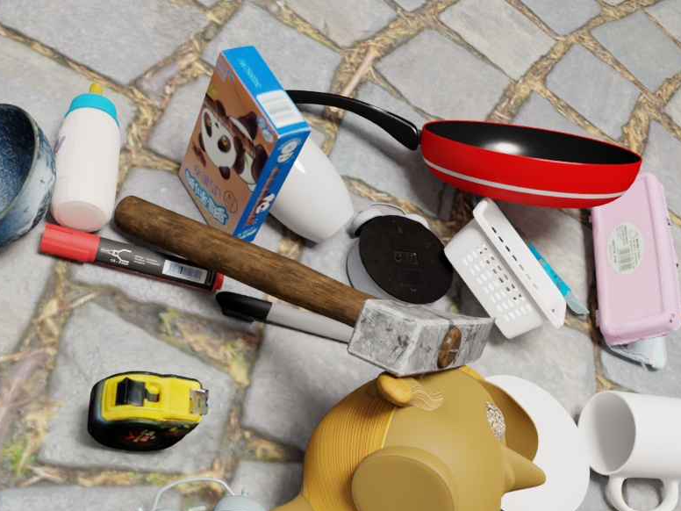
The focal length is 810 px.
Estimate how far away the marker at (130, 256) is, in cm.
64.5
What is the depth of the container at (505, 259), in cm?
74.4
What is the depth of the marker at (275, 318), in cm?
67.9
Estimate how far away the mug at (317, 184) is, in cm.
73.2
